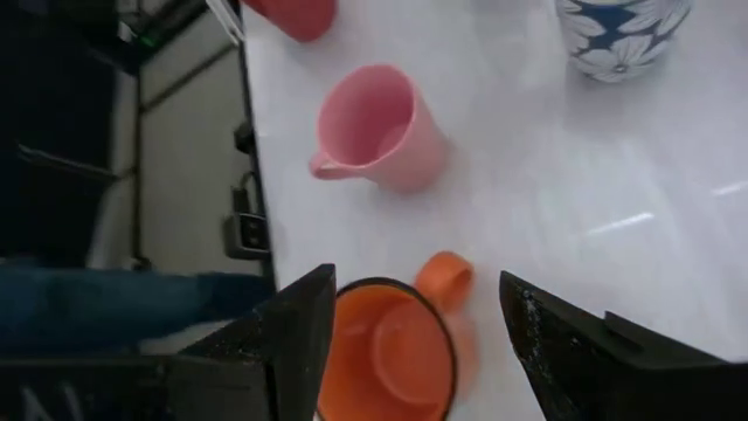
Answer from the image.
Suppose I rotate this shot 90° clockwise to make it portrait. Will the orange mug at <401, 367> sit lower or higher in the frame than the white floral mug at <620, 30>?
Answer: higher
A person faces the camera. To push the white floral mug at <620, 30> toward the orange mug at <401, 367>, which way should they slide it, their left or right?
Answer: right
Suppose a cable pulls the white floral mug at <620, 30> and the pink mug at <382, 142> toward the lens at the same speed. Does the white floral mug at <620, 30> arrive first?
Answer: yes
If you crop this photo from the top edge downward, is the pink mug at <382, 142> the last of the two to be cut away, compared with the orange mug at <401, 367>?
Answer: no
